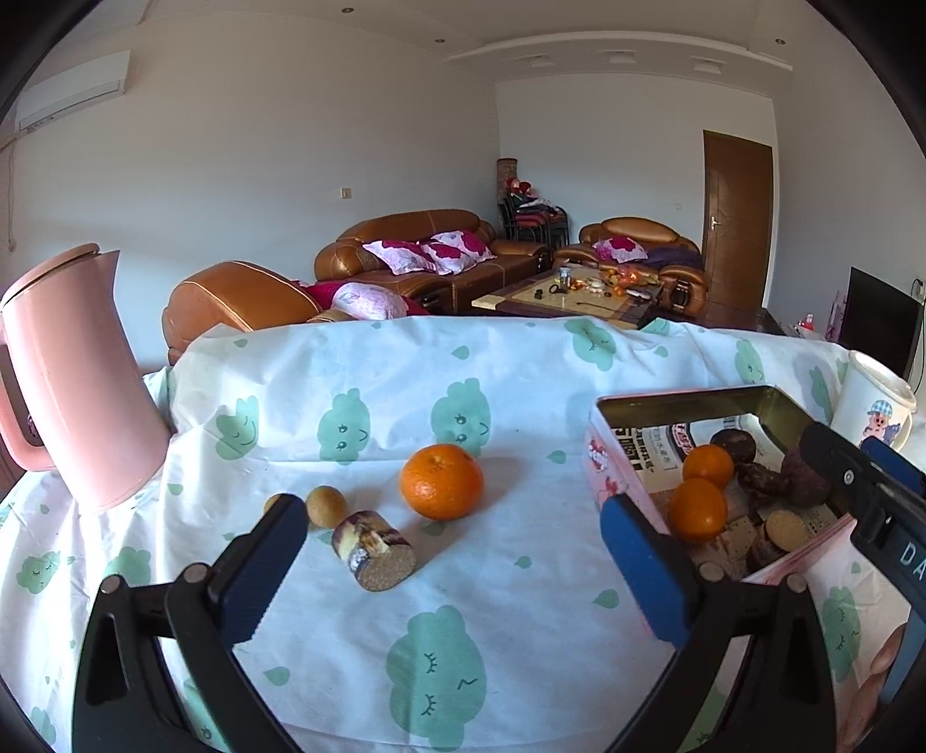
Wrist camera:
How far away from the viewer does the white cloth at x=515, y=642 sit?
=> 131 mm.
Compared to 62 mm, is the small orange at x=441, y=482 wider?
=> No.
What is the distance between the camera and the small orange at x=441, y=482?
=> 188 mm.
